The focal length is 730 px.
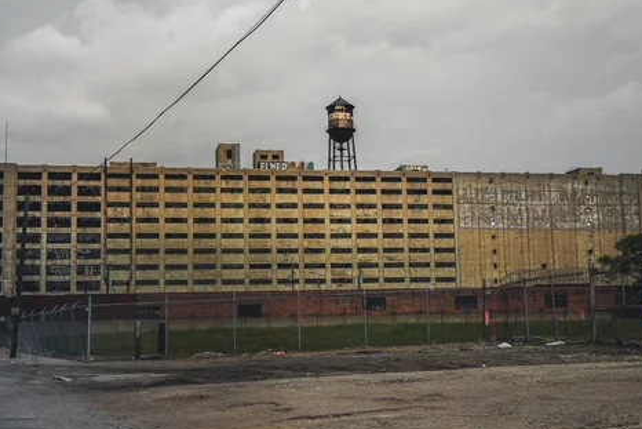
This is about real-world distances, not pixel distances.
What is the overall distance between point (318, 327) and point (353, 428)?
4520 centimetres

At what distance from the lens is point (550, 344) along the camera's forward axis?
27872mm

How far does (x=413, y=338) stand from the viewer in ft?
135

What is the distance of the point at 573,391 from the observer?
1346cm

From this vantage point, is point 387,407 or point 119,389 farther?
point 119,389

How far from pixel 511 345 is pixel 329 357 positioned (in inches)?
319

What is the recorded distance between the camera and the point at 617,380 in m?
15.3

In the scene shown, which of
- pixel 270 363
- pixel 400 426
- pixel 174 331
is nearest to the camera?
pixel 400 426

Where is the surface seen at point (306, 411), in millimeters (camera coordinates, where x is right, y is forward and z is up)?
(-230, 11482, -3120)

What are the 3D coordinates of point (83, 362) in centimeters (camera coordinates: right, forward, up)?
(-847, 2571, -526)

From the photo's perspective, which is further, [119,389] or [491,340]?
[491,340]

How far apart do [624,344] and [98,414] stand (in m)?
20.6

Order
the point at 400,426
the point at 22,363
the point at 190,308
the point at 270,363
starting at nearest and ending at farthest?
the point at 400,426 → the point at 270,363 → the point at 22,363 → the point at 190,308

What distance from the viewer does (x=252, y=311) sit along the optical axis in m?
64.5

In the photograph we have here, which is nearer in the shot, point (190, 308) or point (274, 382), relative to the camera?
point (274, 382)

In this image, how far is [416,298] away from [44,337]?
129 ft

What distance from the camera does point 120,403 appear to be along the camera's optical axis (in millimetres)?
13119

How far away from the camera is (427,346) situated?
28.2 m

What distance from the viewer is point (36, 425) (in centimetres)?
1042

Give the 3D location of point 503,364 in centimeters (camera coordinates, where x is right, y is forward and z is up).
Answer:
(499, 1999, -411)

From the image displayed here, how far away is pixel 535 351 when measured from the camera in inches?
970

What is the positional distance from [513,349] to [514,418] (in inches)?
634

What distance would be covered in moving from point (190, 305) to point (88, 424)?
57.9 metres
